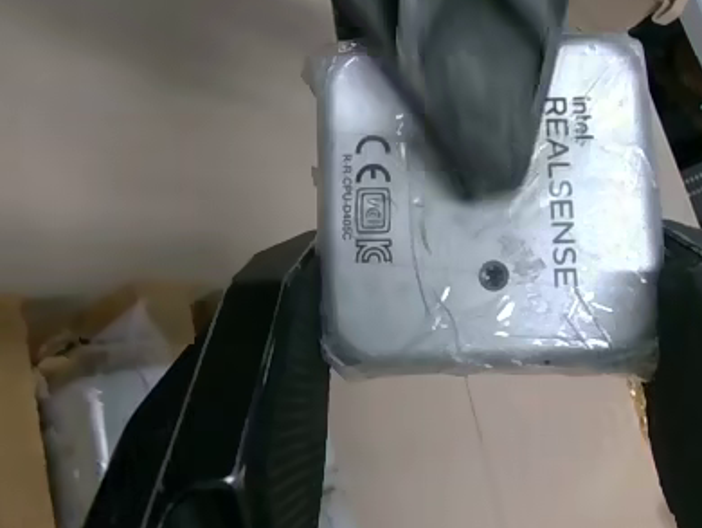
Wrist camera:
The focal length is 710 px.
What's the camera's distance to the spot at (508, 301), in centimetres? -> approximately 8.4 cm
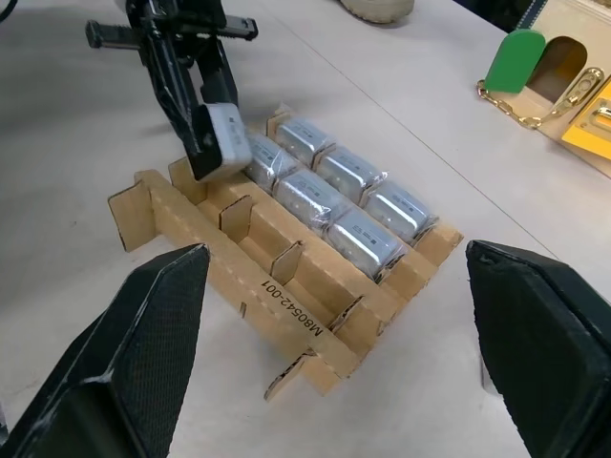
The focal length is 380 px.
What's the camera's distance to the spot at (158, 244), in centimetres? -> approximately 26.1 cm
